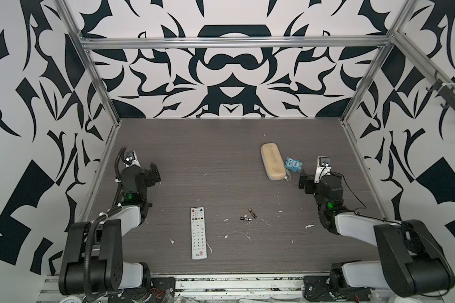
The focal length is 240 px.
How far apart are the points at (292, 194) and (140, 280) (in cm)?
61.4
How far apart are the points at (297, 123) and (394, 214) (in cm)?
56.3
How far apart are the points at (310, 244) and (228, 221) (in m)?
0.295
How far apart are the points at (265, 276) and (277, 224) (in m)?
0.182
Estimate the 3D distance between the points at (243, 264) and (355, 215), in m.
0.387
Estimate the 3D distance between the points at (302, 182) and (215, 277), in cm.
43.4
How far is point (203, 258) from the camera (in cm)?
79.4
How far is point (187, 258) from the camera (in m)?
0.816
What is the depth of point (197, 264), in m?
0.801
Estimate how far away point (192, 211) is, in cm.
90.5
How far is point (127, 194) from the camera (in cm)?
71.0
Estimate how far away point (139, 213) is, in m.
0.662
